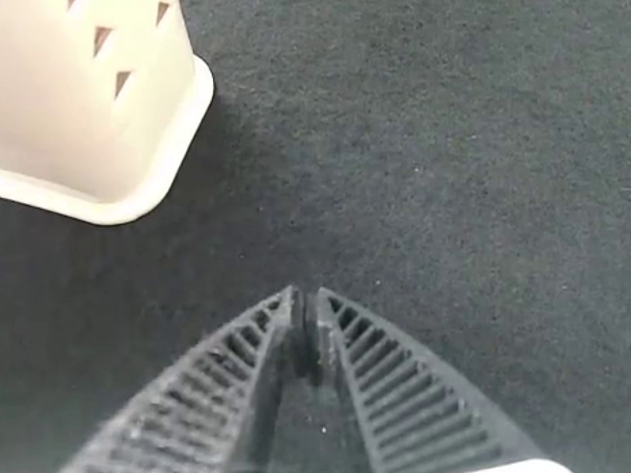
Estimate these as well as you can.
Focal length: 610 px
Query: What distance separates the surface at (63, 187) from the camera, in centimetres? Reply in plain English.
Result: The estimated depth of the surface at (63, 187) from the camera is 18.4 cm.
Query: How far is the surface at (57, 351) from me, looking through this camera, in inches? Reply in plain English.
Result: The surface at (57, 351) sits 6.8 in from the camera.
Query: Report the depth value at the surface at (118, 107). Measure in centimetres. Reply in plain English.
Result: Measured from the camera, the surface at (118, 107) is 16.1 cm away.
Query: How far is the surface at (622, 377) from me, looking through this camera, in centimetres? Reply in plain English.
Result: The surface at (622, 377) lies at roughly 16.5 cm from the camera.
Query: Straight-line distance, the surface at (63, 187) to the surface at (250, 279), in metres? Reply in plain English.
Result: As the crow flies, the surface at (63, 187) to the surface at (250, 279) is 0.061 m.
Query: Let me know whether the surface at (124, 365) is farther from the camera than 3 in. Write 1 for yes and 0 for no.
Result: 1
